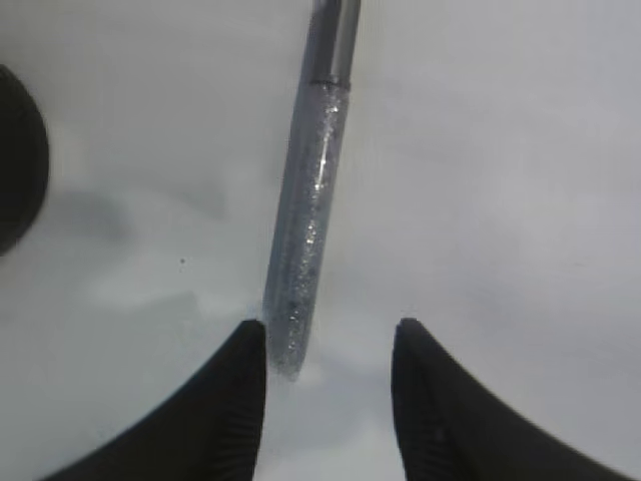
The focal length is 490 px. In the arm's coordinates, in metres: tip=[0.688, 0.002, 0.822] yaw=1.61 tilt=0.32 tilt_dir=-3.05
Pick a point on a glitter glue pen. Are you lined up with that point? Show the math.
Glitter glue pen: pixel (305, 241)
Going straight down, the gripper lands at: (330, 304)
Error right in the image: about -0.008 m
Error up in the image: about 0.022 m
Image right, in the arm's axes = (cos(yaw), sin(yaw)) = (cos(1.61), sin(1.61)) = (-0.039, 0.999)
Image up, in the arm's axes = (-sin(yaw), cos(yaw)) = (-0.999, -0.039)
Move = error right * image right + error up * image up = -0.008 * (-0.039, 0.999) + 0.022 * (-0.999, -0.039) = (-0.022, -0.009) m
Goal = tip + move = (0.688, 0.002) + (-0.022, -0.009) = (0.666, -0.007) m
Length of the move = sqrt((-0.022)^2 + (-0.009)^2) = 0.024 m
Lined up (within 0.02 m)? 0.024 >= 0.02, so no
